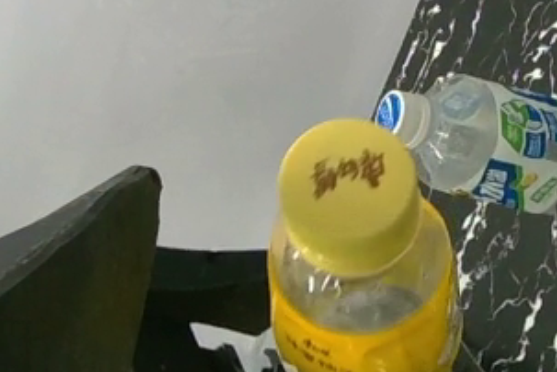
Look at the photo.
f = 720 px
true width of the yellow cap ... 2.9 centimeters
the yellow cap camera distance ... 15.1 centimeters
